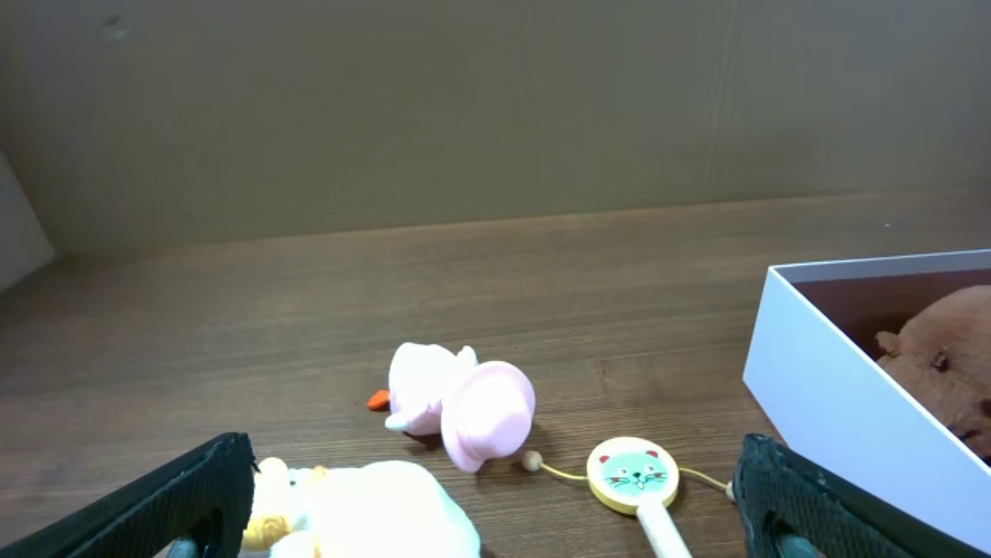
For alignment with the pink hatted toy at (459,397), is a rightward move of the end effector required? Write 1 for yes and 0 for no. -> 0
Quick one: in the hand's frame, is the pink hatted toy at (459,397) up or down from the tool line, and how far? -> In the end effector's frame, the vertical correction needed to align with the pink hatted toy at (459,397) is 10.9 centimeters down.
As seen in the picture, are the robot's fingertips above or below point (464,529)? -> The robot's fingertips appear above point (464,529) in the picture.
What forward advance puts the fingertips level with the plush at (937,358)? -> Along where the gripper points, the separation between its tips and the plush at (937,358) is 15.4 centimeters.
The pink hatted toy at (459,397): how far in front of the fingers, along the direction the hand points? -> Projected onto the approach axis, the distance from the fingertips to the pink hatted toy at (459,397) comes to 15.2 centimeters.
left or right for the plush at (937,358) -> To reach the plush at (937,358), the hand has to go right.
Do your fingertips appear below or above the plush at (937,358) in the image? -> In the image, the fingertips are below the plush at (937,358).
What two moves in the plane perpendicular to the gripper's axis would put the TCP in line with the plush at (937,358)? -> To center the plush at (937,358) on the tool axis, the gripper moves 23.9 centimeters right and 8.5 centimeters down.
